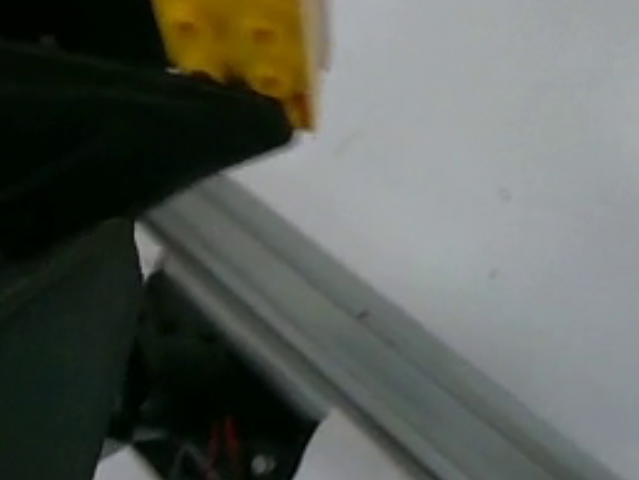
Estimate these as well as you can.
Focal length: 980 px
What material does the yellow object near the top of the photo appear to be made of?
It appears to be made of plastic.

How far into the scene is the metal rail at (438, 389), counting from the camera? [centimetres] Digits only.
51.5

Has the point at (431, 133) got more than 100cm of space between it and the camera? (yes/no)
No.

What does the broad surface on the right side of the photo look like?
It is a plain, pale whitish-grey surface with a few small dark marks.

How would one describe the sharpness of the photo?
Blurry and low in detail.

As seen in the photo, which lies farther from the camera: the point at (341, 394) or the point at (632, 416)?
point at (341, 394)

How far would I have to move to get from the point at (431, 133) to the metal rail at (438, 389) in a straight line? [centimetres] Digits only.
13.8

